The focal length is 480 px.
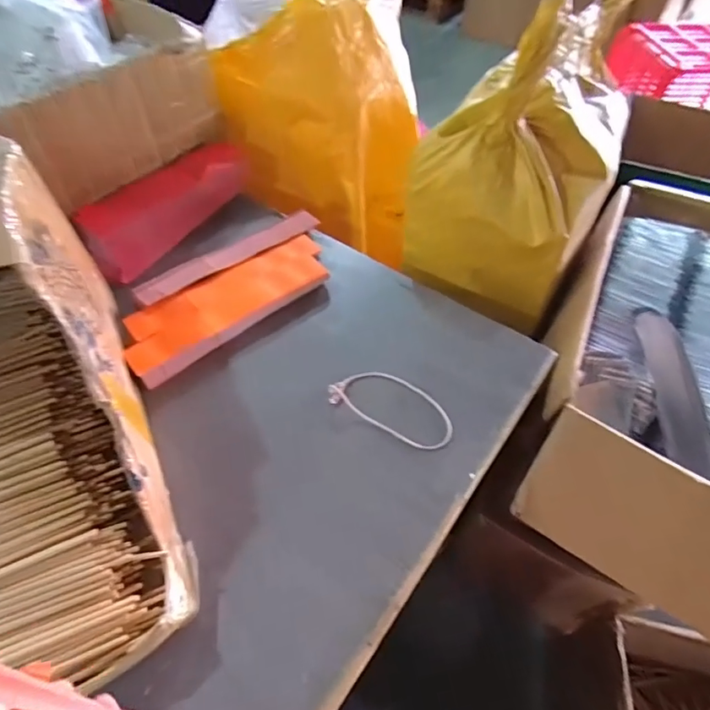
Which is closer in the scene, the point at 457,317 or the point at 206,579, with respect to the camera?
the point at 206,579

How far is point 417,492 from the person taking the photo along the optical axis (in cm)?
50.5

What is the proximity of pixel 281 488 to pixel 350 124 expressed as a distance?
658 mm

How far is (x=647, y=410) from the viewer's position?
0.629 metres

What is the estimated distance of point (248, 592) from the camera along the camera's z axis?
1.460ft

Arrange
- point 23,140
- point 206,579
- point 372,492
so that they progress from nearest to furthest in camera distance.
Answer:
point 206,579, point 372,492, point 23,140

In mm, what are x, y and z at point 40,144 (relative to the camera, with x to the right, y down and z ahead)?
(-396, -266, 600)

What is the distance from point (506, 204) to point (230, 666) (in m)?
0.622

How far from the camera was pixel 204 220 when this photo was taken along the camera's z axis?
0.759m

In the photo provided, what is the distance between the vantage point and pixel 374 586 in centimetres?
46.3

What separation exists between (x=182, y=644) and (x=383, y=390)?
321mm

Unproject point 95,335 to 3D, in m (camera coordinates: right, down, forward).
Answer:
(-0.280, -0.021, 0.514)

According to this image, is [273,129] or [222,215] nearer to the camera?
[222,215]

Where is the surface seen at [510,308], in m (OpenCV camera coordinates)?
(0.247, -0.073, 0.753)

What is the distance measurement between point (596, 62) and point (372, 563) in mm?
877

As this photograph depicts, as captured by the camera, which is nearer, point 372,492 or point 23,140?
point 372,492

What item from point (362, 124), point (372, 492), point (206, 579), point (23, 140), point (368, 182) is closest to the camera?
point (206, 579)

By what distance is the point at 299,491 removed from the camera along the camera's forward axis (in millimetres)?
505

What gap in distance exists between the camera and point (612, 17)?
76.6cm

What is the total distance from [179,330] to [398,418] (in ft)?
0.974

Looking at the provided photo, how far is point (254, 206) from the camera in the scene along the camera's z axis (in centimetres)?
78.2

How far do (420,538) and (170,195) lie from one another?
0.613 meters

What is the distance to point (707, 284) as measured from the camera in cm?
76.0
